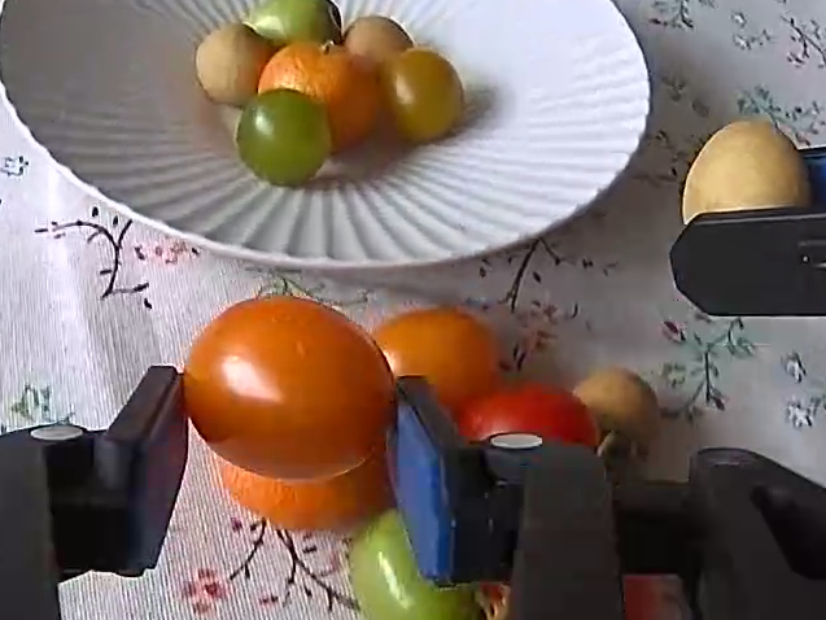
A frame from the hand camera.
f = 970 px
Scrolling through this picture from its lower end, which of the orange tomato at (288, 387) or the green fruit at (418, 615) do you come across first? Answer: the green fruit
If the image were flipped vertically, which would be further left, the orange tomato at (288, 387) or the green fruit at (418, 615)? Answer: the orange tomato
If a push sent the green fruit at (418, 615) sliding away from the orange tomato at (288, 387), which direction would it head from the camera's viewpoint, right or left? Answer: right
